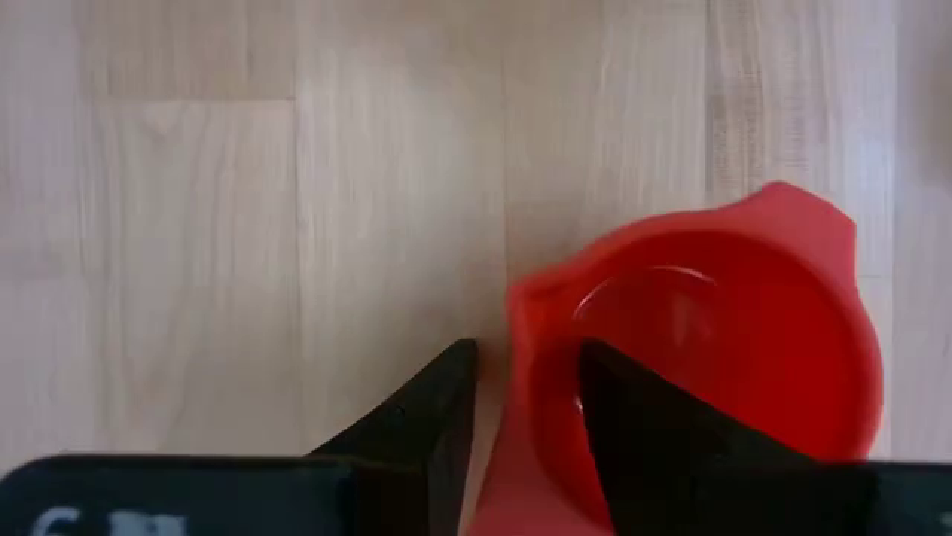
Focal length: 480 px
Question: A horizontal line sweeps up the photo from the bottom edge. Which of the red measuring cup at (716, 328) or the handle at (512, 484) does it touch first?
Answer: the handle

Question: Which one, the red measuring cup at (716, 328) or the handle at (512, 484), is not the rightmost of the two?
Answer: the handle

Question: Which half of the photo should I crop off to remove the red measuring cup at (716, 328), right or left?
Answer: right

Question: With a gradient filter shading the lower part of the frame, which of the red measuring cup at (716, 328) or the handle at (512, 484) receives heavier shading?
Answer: the handle

